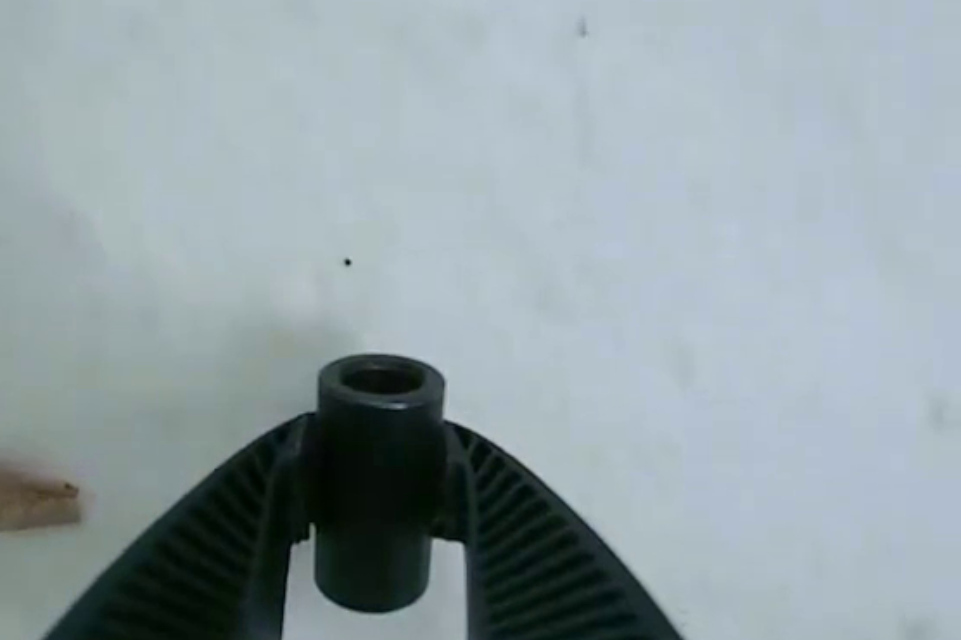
### 1.7 inches wide hole, the black sleeve at (x=375, y=409) pass or not
(Y/N)
Y

### How far does the black sleeve at (x=375, y=409) lie from the point of view of this shot? A rough figure will do.
approximately 5 inches

### Next, the distance between the black sleeve at (x=375, y=409) and the brown scrap at (x=21, y=493). A rough figure will do.
approximately 3 inches

